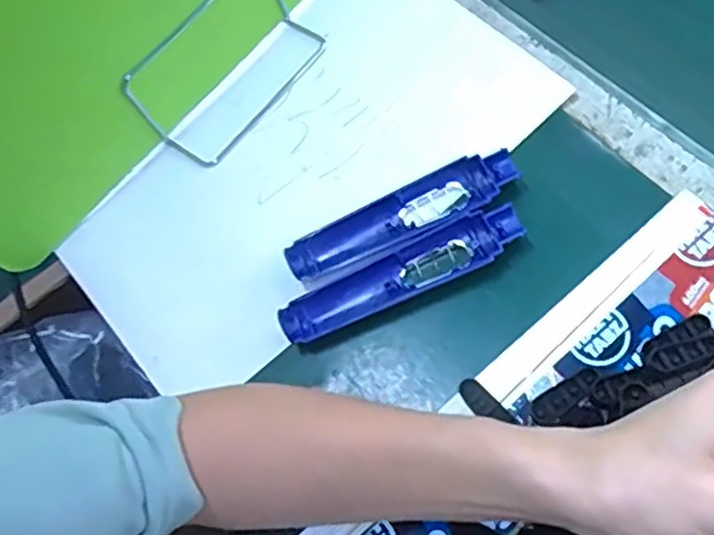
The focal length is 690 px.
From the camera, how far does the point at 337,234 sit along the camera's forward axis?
1.628ft

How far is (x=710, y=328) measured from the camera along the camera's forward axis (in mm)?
401

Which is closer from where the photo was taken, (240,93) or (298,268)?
(298,268)

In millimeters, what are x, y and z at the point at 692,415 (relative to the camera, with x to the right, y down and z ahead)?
(140, 62, 271)

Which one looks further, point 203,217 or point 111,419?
point 203,217

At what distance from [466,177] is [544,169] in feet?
0.191

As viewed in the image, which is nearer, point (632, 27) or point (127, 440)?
point (127, 440)

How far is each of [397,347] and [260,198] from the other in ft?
0.532

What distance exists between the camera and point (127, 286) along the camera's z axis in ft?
1.751

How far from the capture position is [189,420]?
0.372 m

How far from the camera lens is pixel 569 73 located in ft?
1.711

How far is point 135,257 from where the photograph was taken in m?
0.543

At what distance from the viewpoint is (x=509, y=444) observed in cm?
30.4

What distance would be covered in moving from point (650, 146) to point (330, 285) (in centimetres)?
25.5

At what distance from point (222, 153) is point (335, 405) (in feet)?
0.894

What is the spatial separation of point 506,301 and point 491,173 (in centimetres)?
9.4

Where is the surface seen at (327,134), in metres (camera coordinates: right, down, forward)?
(-0.021, -0.106, 0.548)

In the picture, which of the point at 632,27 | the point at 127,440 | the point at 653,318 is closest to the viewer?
the point at 127,440

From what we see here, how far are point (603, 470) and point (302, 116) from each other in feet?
1.230

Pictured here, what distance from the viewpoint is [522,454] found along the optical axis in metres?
0.295

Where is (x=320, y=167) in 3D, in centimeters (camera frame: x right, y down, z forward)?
(-2.5, -7.8, 53.9)

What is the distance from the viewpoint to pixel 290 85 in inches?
22.57

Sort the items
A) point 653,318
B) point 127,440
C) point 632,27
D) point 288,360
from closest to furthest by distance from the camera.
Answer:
point 127,440 < point 653,318 < point 288,360 < point 632,27
